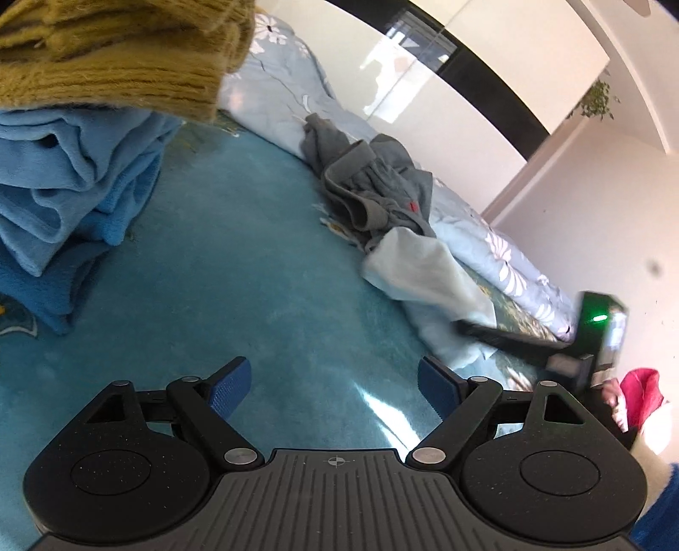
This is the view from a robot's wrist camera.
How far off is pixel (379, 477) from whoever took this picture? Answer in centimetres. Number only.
5.5
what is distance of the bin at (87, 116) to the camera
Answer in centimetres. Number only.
Bin not visible
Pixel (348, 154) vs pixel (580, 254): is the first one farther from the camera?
No
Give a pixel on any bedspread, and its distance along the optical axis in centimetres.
(238, 288), 26.6 cm
